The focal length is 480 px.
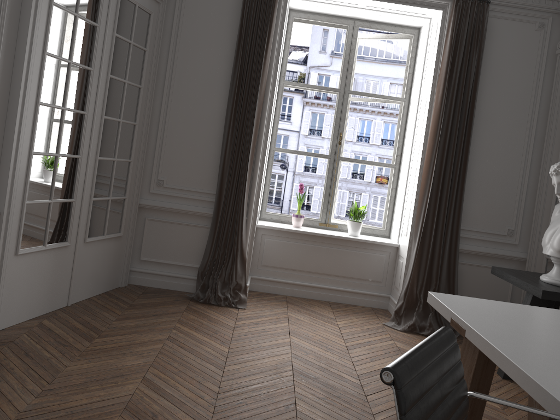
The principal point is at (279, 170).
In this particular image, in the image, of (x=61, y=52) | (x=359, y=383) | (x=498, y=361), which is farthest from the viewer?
(x=61, y=52)

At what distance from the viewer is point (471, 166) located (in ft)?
15.2

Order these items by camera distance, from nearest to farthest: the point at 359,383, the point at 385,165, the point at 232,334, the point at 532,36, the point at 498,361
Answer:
1. the point at 498,361
2. the point at 359,383
3. the point at 232,334
4. the point at 532,36
5. the point at 385,165

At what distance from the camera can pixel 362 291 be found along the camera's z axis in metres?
4.99

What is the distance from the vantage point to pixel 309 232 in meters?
4.93

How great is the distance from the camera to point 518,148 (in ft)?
15.3

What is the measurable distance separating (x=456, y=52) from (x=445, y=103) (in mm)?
479

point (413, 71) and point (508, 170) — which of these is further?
point (413, 71)

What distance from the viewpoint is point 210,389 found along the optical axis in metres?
2.77

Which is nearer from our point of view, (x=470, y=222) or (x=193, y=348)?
(x=193, y=348)

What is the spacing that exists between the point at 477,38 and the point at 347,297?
2.83 meters

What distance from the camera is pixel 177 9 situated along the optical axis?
15.0ft

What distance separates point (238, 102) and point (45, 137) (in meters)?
1.79

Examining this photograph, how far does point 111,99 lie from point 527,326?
3.31 metres

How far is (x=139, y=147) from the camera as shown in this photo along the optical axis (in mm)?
4433

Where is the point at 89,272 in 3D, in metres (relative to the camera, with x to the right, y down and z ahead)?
(-1.57, 0.84, 3.99)

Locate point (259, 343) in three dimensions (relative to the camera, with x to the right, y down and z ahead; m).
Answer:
(-0.15, 1.28, 3.56)

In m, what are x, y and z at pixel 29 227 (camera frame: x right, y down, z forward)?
(-1.70, 0.39, 3.28)

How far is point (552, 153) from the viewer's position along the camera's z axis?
14.7 ft

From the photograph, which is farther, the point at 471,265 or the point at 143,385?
the point at 471,265

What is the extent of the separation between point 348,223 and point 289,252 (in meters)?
0.70

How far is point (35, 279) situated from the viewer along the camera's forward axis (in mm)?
3392

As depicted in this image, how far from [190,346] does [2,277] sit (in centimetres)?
129
